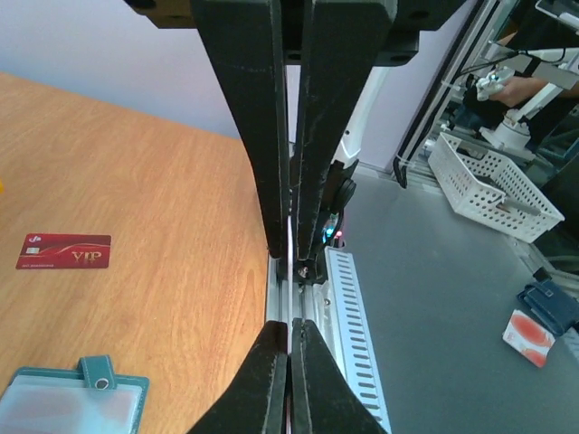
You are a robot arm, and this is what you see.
If you stretched a string from pixel <338, 325> straight to pixel <460, 177>, how long would it be?
Answer:
approximately 509mm
How far into the scene is pixel <460, 177>, counting from the camera?
Answer:
approximately 762mm
Looking at this photo, would you say pixel <299, 297> is nearer to the camera than pixel <48, 382>?
Answer:
no
